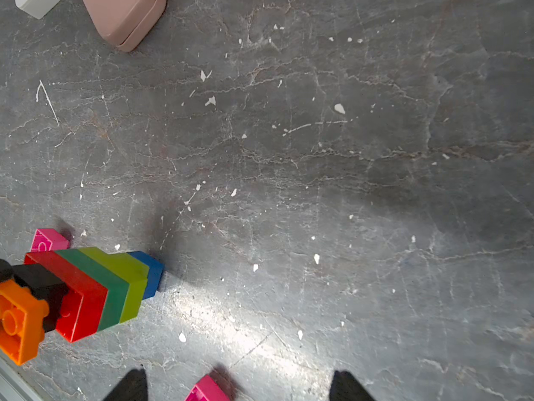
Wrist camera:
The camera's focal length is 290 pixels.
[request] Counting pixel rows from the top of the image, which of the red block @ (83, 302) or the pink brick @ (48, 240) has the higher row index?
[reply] the red block
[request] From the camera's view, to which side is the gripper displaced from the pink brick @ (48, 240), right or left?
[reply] right
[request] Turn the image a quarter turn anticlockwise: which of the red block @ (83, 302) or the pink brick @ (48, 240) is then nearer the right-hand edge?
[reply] the red block
